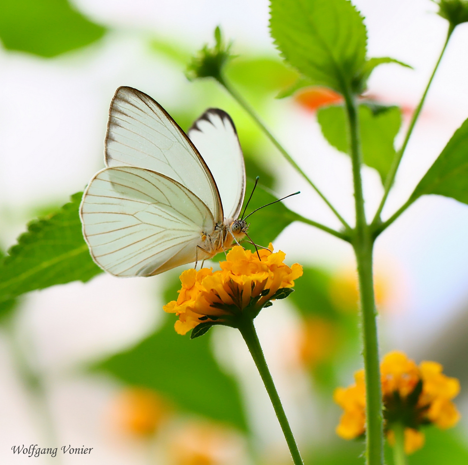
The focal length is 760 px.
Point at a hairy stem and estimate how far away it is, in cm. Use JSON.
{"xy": [407, 136], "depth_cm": 14.4}
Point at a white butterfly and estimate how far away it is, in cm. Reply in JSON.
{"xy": [162, 189], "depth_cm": 18.1}
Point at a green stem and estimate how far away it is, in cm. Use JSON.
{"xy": [367, 297], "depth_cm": 13.8}
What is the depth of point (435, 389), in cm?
15.9
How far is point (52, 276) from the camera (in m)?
0.156
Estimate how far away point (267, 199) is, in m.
0.155
